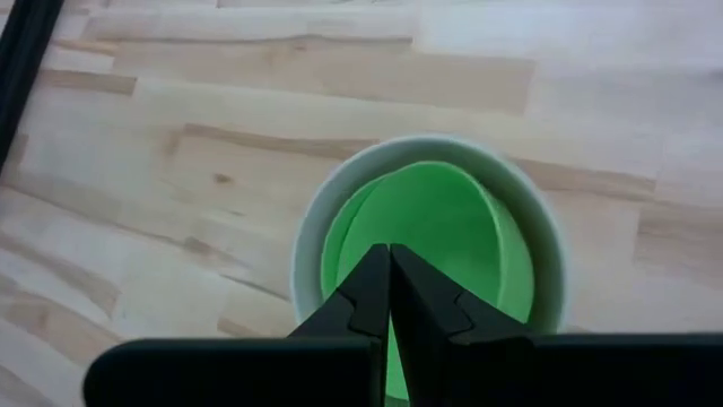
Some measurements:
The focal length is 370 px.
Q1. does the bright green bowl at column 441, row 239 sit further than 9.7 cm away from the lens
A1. yes

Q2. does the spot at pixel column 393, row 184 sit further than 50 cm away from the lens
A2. no

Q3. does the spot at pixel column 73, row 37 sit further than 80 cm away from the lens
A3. no

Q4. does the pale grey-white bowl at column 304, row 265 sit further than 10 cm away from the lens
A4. yes

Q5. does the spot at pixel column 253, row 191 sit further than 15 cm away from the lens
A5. yes

